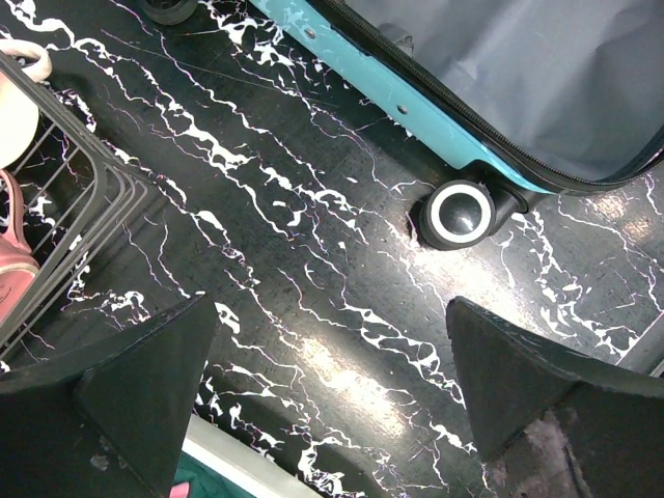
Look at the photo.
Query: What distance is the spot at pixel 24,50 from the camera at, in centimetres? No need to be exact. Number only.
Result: 34
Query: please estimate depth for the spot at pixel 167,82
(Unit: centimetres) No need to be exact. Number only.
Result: 37
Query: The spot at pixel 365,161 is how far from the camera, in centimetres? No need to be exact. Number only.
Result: 37
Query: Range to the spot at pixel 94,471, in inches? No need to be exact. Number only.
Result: 3
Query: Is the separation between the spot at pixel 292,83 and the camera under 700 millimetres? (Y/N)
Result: Y
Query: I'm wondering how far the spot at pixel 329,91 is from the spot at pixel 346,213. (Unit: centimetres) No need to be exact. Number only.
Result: 11
